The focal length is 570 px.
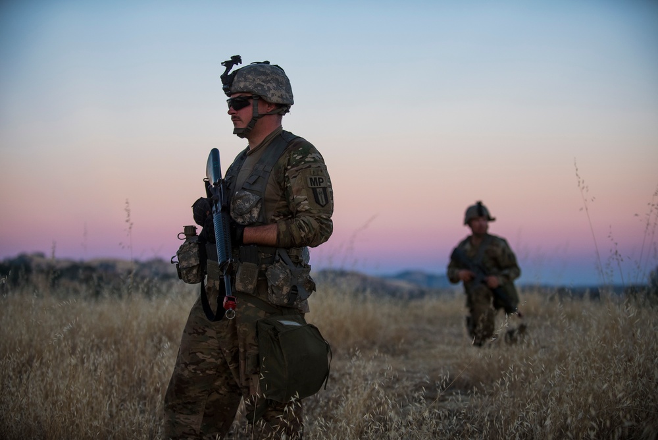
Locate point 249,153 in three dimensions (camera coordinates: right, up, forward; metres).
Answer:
(-0.50, 0.42, 3.53)

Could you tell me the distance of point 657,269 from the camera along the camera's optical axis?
24.7 feet

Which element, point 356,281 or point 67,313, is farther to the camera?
point 356,281

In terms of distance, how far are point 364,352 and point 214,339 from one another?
4.24 metres

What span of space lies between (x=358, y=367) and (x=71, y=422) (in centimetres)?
285

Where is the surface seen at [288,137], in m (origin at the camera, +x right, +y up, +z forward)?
(-0.24, 0.49, 3.37)

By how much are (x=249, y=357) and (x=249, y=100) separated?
1.52 m

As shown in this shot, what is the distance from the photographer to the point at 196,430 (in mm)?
3275

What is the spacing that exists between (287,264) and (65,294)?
6300 millimetres

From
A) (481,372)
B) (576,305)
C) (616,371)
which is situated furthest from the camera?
(576,305)

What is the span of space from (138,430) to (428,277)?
3643 cm

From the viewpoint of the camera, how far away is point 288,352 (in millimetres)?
2973

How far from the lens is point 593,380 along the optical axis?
3.86m

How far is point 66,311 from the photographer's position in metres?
6.26

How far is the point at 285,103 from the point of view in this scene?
3.51 m

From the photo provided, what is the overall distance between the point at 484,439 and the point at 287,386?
5.13 ft

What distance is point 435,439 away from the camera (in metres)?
3.44

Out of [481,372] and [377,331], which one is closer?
[481,372]

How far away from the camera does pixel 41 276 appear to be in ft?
32.1

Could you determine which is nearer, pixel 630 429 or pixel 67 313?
pixel 630 429

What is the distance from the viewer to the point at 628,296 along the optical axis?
521cm

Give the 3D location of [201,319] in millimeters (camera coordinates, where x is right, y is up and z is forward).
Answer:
(-743, -579, 3287)

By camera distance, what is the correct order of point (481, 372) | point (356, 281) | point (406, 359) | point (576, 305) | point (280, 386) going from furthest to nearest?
point (356, 281), point (576, 305), point (406, 359), point (481, 372), point (280, 386)
